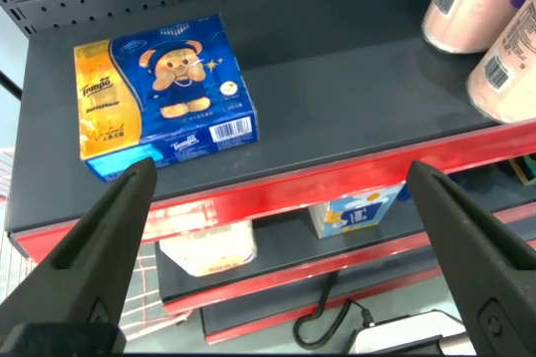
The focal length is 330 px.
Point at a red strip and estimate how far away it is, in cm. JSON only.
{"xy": [281, 318], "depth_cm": 106.8}
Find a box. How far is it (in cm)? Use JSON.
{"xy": [165, 108], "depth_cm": 29.6}
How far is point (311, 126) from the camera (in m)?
0.339
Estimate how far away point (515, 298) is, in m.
0.072
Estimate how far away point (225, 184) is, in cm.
31.9
